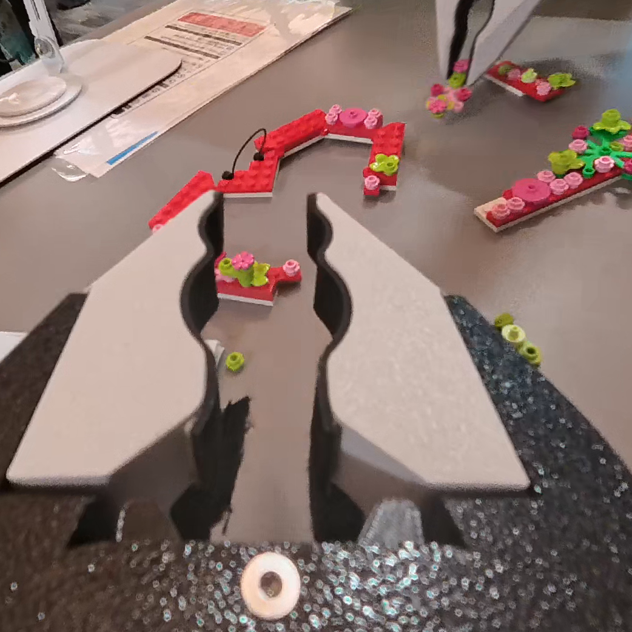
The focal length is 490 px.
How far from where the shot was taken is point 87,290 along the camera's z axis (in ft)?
0.304

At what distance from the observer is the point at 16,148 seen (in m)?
0.325

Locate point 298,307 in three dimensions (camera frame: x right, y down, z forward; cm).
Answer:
(-0.9, -0.6, 21.8)

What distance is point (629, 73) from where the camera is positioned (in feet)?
0.991

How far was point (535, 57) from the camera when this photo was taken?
325 millimetres

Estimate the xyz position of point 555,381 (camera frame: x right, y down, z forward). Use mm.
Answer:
(83, 20, 189)

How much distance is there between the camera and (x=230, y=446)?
0.184 m

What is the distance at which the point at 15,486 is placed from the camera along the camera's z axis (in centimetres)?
6.3

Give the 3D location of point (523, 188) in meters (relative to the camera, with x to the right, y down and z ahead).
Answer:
(0.096, -0.062, 0.235)

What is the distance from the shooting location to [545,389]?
0.271 ft

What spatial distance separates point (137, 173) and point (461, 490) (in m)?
0.287

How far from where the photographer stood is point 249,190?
0.264 m

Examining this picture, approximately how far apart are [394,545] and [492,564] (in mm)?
10

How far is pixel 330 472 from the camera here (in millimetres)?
81
